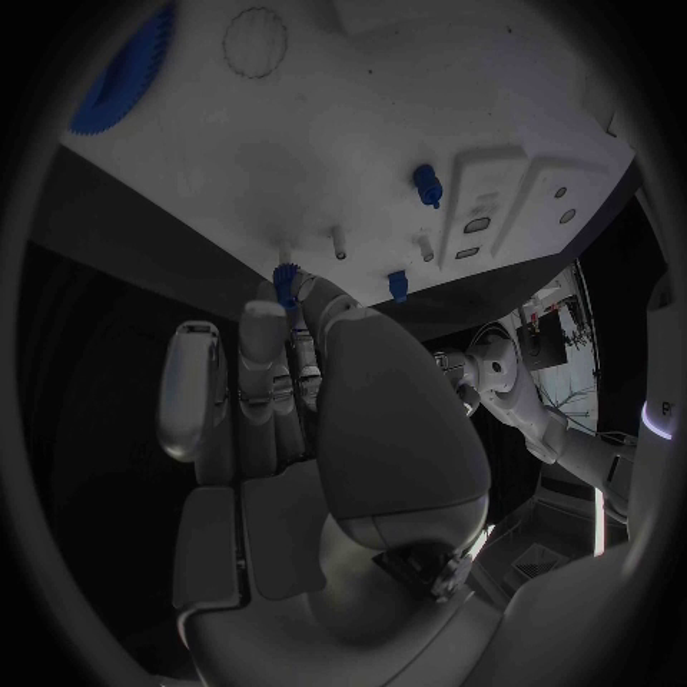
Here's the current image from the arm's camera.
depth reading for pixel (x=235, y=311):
21 cm
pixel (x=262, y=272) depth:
16 cm
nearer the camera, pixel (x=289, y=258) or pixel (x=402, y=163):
Pixel (x=402, y=163)
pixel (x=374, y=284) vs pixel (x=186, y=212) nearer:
Pixel (x=186, y=212)
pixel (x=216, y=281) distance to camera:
15 cm
